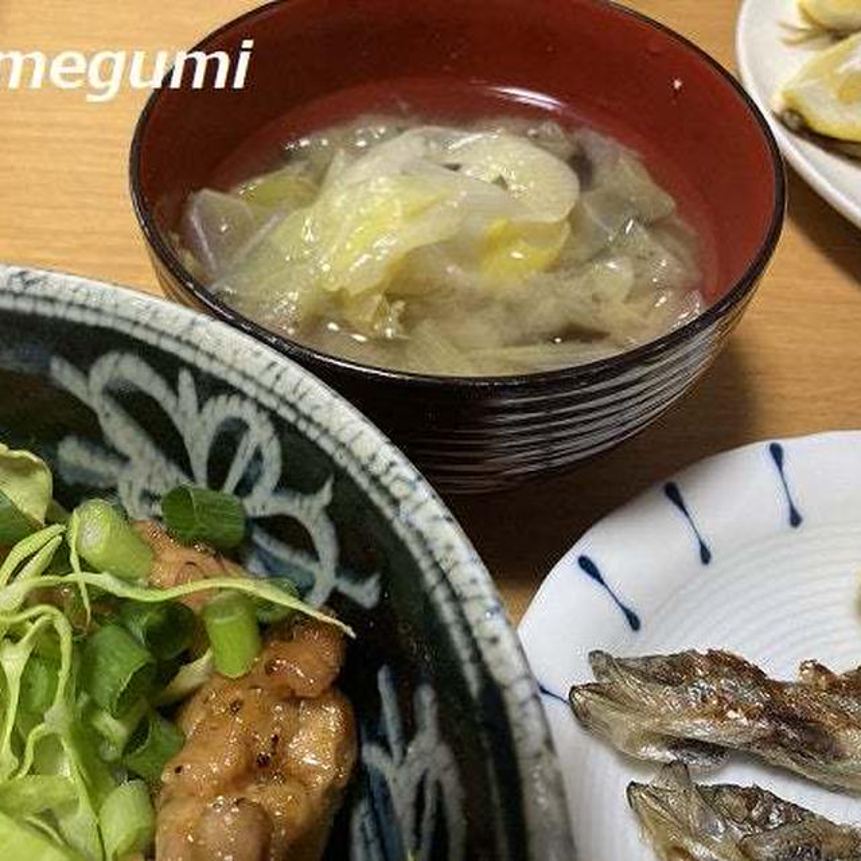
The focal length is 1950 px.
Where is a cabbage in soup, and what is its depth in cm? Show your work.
Location: (450, 246)
Endpoints: (179, 238), (696, 254)
Apparent span = sqrt((696 - 179)^2 + (254 - 238)^2) = 517 px
Real span ≈ 9.2 cm
Distance = focal length * real span / apparent span = 1950 * 9.2 / 517 = 34.7 cm
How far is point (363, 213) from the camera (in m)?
0.34
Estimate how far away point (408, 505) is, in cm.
24.7
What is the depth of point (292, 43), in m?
0.37
